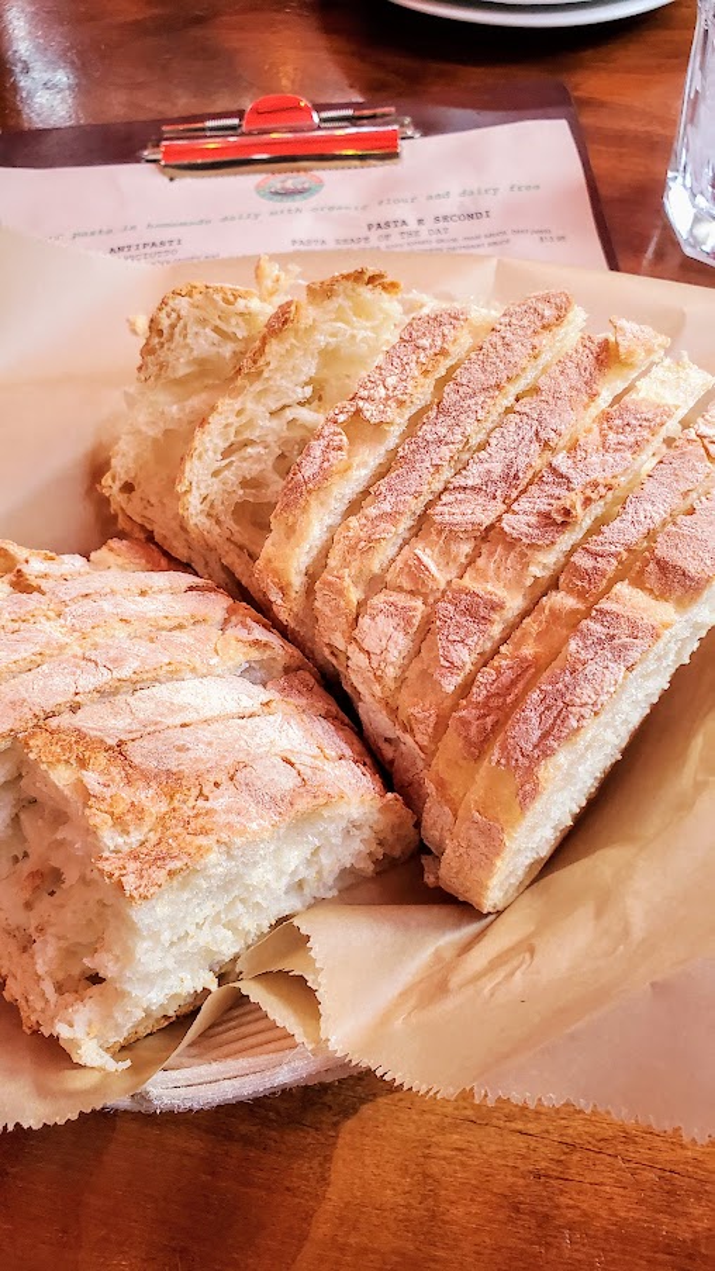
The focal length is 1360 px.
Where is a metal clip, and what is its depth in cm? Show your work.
Pixel: (283, 135)
Edge pixels: (145, 149), (415, 130)
Apparent size = √((415 − 145)² + (149 − 130)²) = 271 px
Real size ≈ 11.4 cm
Distance from the camera = focal length × real size / apparent size = 1360 × 11.4 / 271 = 57.2 cm
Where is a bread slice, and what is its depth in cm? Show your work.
Pixel: (489, 497)
Edge pixels: (351, 680), (629, 323)
Apparent size = √((629 − 351)² + (680 − 323)²) = 452 px
Real size ≈ 11.2 cm
Distance from the camera = focal length × real size / apparent size = 1360 × 11.2 / 452 = 33.7 cm
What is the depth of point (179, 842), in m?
0.296
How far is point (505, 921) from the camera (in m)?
0.318
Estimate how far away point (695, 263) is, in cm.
51.5
